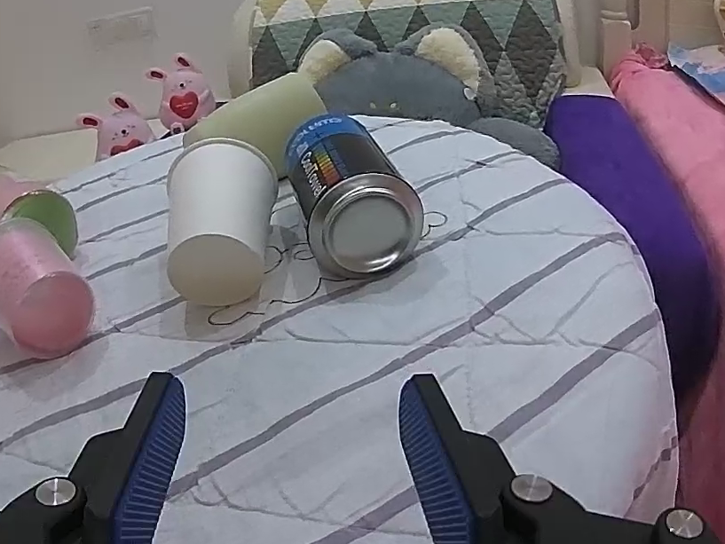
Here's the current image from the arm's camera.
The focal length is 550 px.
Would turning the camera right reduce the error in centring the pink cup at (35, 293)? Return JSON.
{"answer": "no"}
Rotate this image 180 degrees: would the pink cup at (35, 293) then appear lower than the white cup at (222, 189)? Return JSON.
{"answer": "no"}
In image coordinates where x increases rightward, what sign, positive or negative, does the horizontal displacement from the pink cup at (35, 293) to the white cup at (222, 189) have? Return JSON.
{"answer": "positive"}
